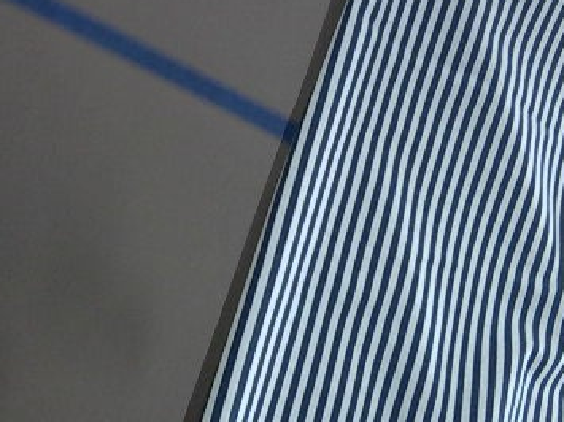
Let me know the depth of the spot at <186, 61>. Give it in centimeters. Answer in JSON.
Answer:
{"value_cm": 28.9}
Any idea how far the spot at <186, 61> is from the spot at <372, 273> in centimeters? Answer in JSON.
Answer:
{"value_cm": 11.0}
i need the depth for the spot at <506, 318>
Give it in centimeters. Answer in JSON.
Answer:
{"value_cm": 31.5}
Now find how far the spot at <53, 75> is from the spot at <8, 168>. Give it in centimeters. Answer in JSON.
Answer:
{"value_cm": 3.9}
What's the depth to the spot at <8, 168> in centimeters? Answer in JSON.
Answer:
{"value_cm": 25.4}
